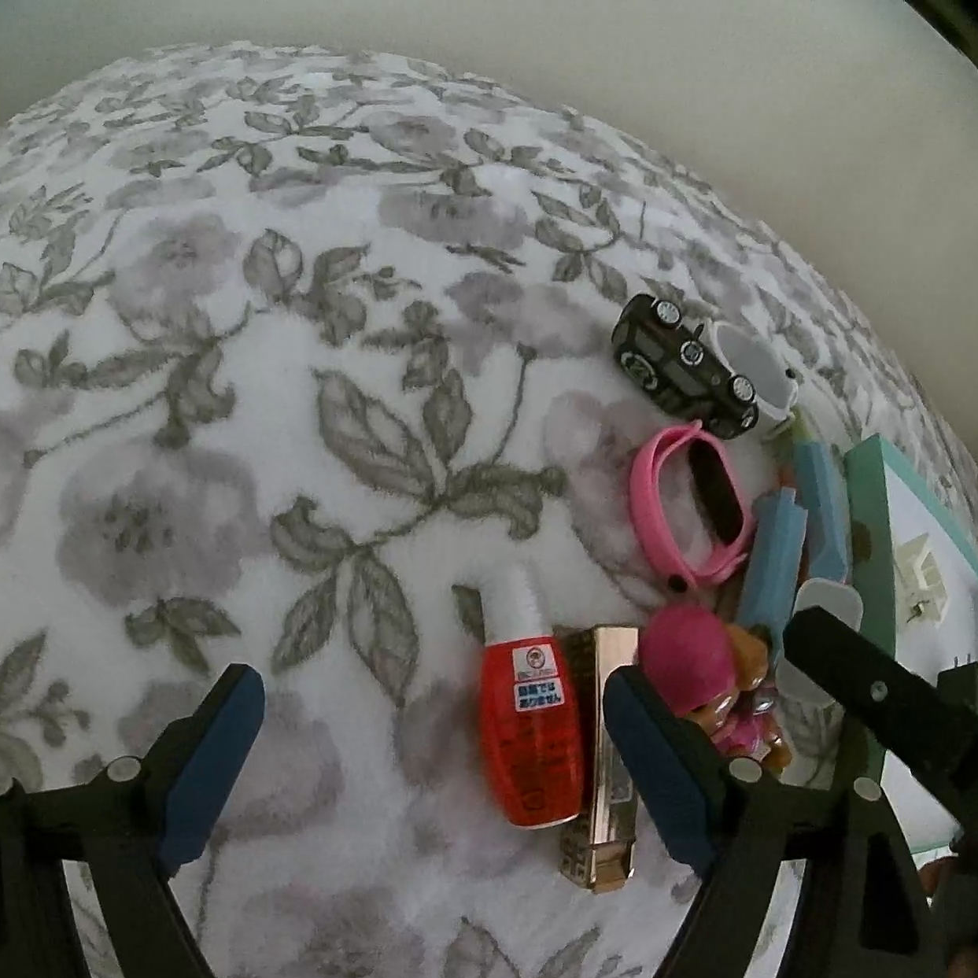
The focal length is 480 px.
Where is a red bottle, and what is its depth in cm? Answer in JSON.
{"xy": [530, 722], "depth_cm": 11.8}
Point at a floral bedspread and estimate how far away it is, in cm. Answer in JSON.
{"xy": [237, 353], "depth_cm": 15.4}
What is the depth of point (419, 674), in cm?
13.4
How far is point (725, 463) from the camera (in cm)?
15.9
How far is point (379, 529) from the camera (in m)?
0.145
